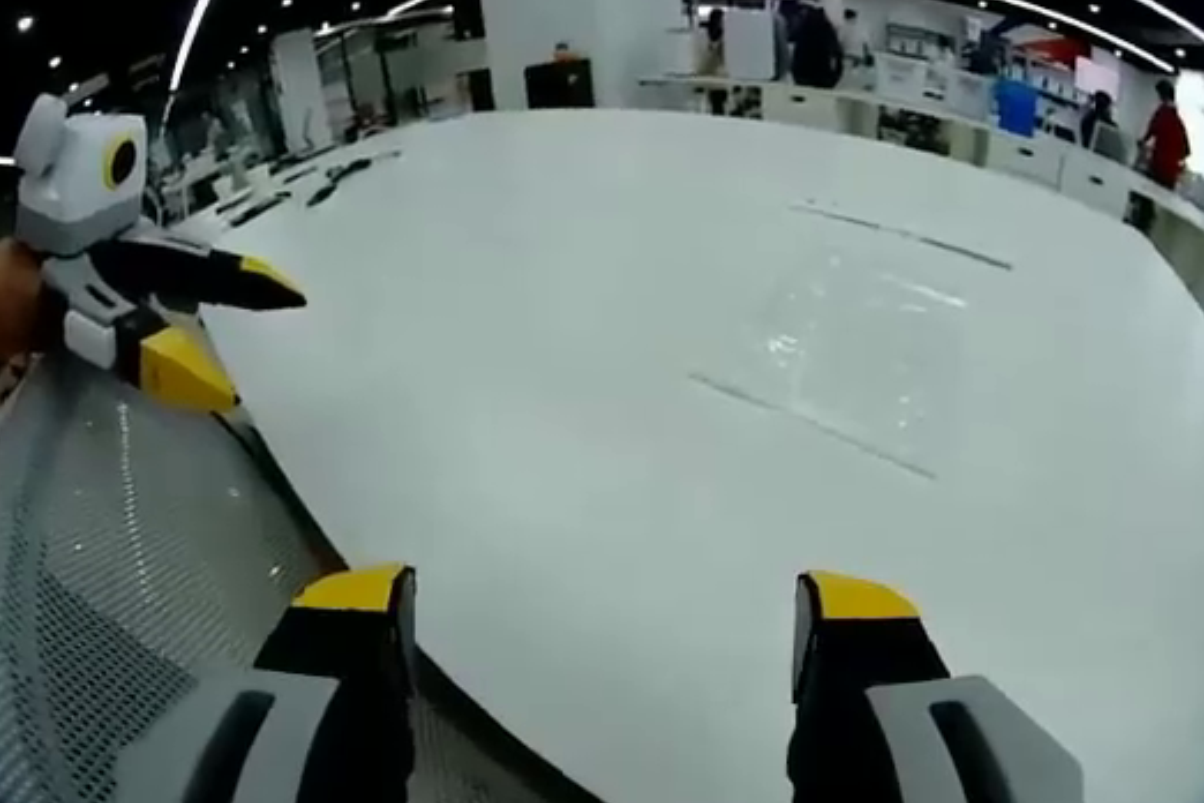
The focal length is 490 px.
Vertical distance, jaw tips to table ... 3.1 in
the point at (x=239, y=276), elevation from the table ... 4.6 in
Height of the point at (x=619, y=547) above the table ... 0.0 in
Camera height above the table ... 7.7 in
